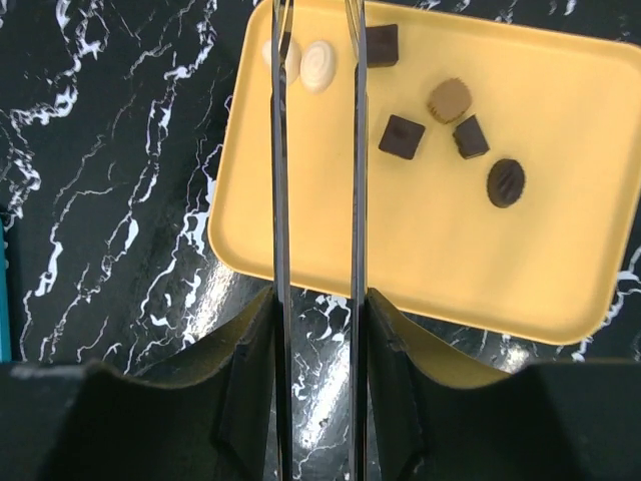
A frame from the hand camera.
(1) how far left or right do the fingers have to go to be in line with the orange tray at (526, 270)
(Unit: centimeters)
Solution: 15.6 to the right
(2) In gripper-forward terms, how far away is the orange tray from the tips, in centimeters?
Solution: 9.5
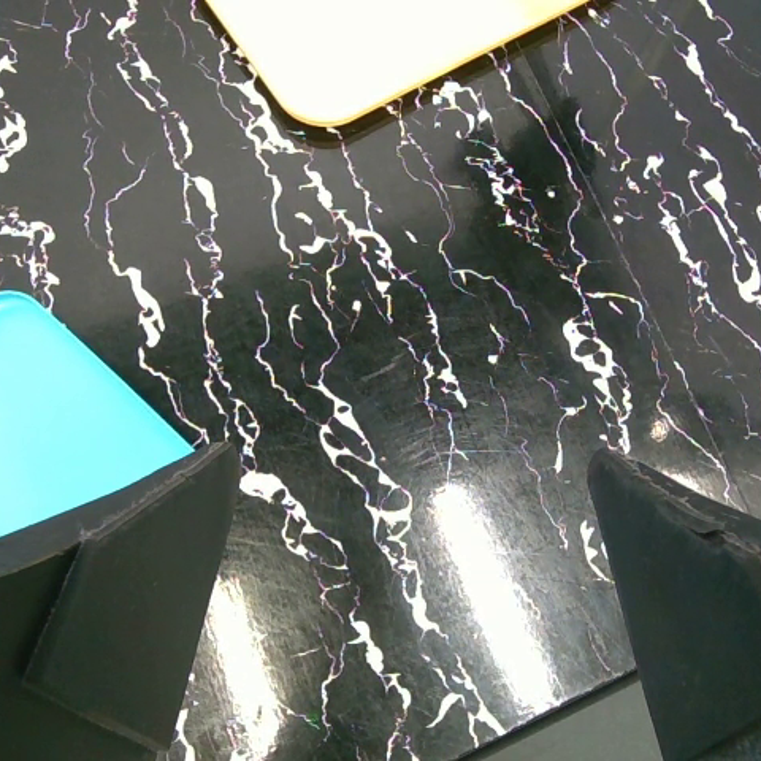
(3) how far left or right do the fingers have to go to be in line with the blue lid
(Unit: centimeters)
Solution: 21.5 to the left
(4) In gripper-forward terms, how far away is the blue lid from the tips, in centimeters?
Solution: 11.8
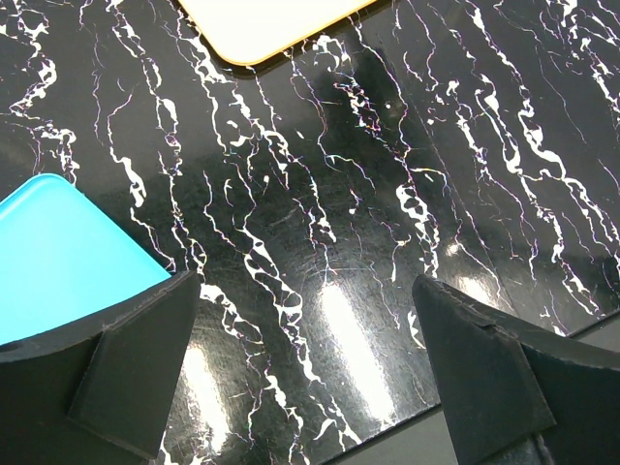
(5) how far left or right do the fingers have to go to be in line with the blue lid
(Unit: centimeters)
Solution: 21.1 to the left
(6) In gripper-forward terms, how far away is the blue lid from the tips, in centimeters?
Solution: 11.3
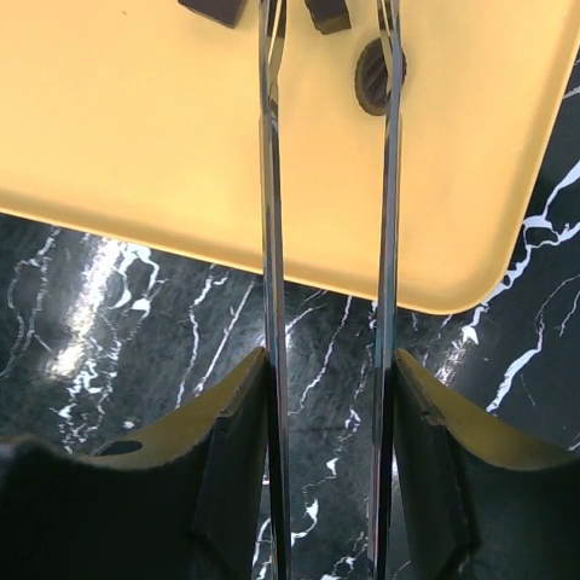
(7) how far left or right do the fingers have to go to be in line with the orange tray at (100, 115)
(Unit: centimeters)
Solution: 11.5 to the left
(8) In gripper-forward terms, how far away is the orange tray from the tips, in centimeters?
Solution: 14.0
